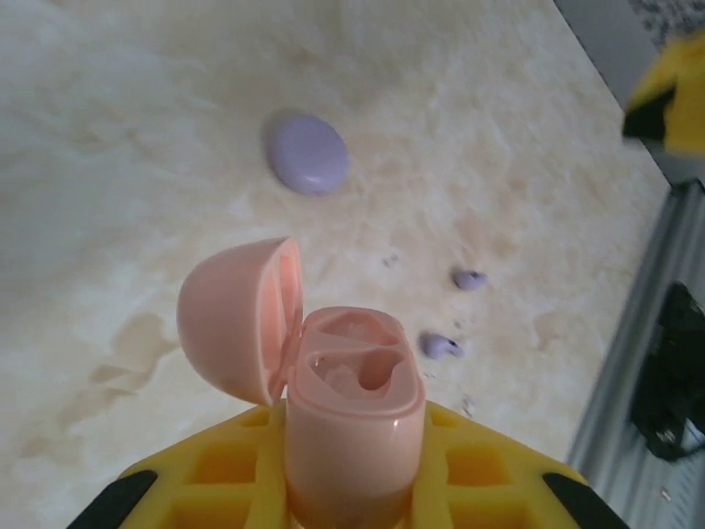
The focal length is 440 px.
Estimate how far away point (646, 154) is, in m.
0.542
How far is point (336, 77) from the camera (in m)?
0.309
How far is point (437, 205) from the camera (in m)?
0.330
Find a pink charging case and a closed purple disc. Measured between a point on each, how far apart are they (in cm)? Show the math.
Pink charging case: pixel (353, 420), depth ≈ 5.5 cm
Closed purple disc: pixel (308, 155), depth ≈ 25.8 cm
Offset across the image ≈ 8.9 cm
Depth offset = 25.8 - 5.5 = 20.3 cm
Distance = √(offset across the image² + depth offset²) = √(8.9² + 20.3²) = 22.2 cm
